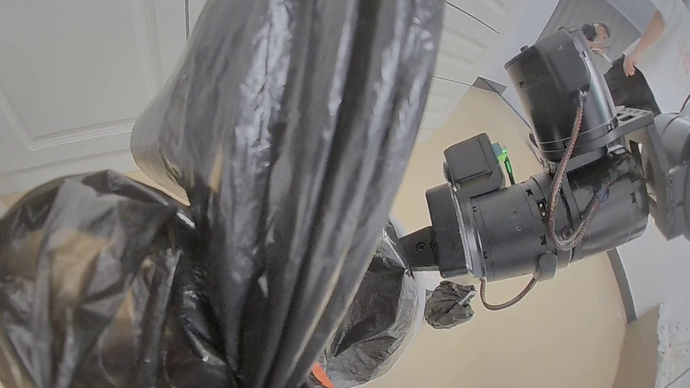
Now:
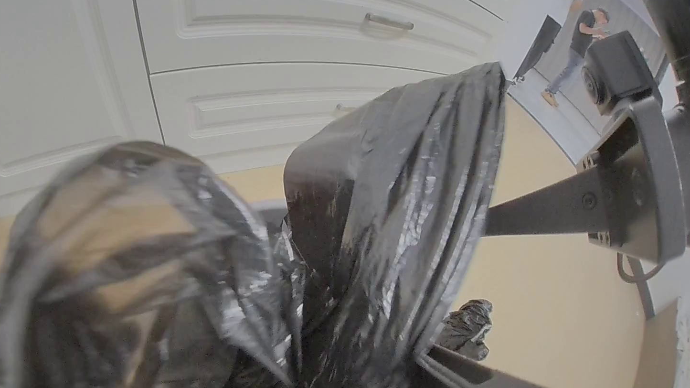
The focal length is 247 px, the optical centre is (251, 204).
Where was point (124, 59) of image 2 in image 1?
[169, 48]
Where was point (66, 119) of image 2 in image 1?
[105, 98]
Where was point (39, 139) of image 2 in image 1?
[75, 116]
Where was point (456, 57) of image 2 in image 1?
[453, 64]
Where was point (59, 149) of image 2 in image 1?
[93, 126]
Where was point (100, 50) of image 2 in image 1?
[149, 37]
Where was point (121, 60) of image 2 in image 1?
[166, 48]
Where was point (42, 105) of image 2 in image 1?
[84, 83]
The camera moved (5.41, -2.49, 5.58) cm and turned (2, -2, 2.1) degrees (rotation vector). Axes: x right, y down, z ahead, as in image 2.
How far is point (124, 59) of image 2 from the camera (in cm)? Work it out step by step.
Same point in image 1: (169, 48)
Lens distortion: too large to triangulate
Estimated depth ≈ 29.9 cm
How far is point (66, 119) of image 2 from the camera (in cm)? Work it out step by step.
Same point in image 1: (105, 98)
Lens distortion: too large to triangulate
Estimated depth ≈ 33.8 cm
